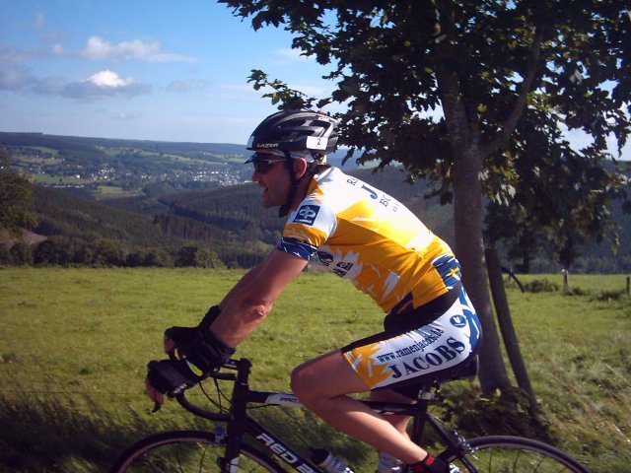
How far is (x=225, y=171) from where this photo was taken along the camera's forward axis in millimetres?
57781

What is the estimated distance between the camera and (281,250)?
257 centimetres

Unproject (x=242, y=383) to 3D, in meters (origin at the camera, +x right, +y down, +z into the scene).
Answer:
(-0.31, 0.62, 2.78)

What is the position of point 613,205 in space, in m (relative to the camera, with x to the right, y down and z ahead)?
(2.73, -0.28, 6.04)

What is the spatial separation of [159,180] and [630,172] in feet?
180

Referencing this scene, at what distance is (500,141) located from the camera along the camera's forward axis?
18.2ft

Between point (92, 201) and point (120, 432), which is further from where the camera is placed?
point (92, 201)

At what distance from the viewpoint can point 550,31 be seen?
475cm

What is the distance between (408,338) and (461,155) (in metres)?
3.28

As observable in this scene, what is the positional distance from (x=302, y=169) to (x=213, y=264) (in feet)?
117

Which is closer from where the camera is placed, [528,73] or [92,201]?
[528,73]

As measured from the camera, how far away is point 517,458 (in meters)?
3.16

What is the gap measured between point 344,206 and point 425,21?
8.65 feet

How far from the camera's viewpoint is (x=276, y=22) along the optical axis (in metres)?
5.11

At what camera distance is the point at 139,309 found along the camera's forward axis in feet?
70.2

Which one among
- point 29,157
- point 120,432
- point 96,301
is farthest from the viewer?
point 29,157

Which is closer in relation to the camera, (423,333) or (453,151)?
(423,333)

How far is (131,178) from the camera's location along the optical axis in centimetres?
5488

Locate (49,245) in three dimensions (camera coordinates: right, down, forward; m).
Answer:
(-14.26, 0.50, 35.34)

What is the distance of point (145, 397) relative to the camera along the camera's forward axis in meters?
8.14

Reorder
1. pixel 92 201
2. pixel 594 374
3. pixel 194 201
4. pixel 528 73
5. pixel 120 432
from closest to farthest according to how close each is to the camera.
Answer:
pixel 120 432
pixel 528 73
pixel 594 374
pixel 92 201
pixel 194 201

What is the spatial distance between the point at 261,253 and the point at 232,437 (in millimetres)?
42897

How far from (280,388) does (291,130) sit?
823 centimetres
